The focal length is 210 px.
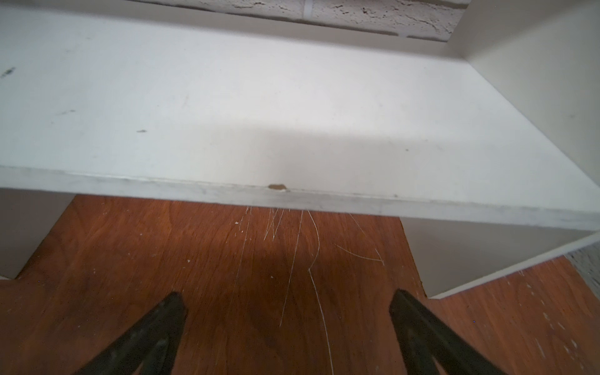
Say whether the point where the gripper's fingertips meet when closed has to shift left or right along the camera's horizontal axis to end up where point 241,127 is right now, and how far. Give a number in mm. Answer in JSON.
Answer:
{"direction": "left", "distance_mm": 21}

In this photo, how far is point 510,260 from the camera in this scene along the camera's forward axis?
114 mm

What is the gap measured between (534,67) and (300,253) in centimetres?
17.8

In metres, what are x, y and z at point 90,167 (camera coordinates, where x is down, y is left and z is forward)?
(-0.005, 0.062, 0.065)

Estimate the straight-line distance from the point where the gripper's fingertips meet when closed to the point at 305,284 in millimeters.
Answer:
75

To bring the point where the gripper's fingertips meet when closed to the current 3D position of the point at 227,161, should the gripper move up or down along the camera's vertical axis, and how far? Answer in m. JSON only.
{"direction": "up", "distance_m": 0.058}

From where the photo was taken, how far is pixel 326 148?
0.267ft

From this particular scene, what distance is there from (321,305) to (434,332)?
0.100 m

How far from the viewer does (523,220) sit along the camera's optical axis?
76 millimetres

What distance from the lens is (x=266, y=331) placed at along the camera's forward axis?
0.474ft

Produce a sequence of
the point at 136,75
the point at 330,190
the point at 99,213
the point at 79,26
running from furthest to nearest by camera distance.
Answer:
the point at 99,213, the point at 79,26, the point at 136,75, the point at 330,190

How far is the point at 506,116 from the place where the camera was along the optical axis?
111mm

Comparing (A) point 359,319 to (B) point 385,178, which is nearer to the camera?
(B) point 385,178

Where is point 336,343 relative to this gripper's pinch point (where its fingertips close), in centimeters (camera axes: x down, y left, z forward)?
(5.2, -3.0, 5.0)

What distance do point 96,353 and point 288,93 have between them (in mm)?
184

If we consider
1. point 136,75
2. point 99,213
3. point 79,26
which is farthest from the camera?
point 99,213

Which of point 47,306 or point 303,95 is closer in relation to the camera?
point 303,95

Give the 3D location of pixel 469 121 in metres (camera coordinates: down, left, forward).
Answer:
(-0.029, -0.088, 0.104)

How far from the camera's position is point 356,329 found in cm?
15.1

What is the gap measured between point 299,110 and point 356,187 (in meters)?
0.043

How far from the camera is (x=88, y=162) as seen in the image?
0.066 metres

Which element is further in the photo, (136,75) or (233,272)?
(233,272)

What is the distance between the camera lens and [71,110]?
7.9 cm

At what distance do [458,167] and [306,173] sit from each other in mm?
62

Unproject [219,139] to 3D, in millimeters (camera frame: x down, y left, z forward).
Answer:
(-16, 27, 78)

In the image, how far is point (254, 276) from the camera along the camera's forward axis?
0.540 feet

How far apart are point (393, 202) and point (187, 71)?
108 millimetres
